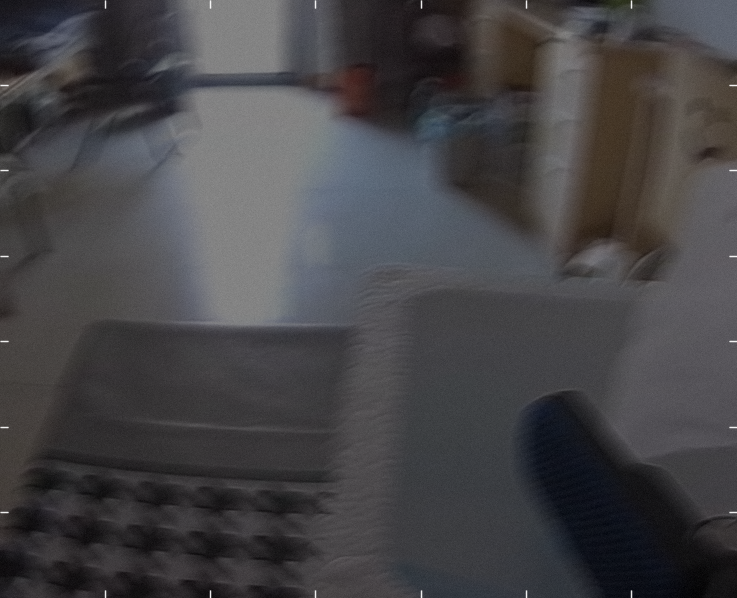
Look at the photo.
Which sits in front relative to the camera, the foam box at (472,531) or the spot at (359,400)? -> the spot at (359,400)
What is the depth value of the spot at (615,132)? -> 1.78 m
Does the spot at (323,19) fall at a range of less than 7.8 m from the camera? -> yes
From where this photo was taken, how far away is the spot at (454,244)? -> 2.24 m
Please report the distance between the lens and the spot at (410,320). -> 0.26 m
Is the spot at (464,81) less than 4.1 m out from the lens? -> yes
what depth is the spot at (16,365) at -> 1.49 m
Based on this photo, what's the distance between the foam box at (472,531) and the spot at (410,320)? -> 0.11 m
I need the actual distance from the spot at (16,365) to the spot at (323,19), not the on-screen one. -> 2.77 m
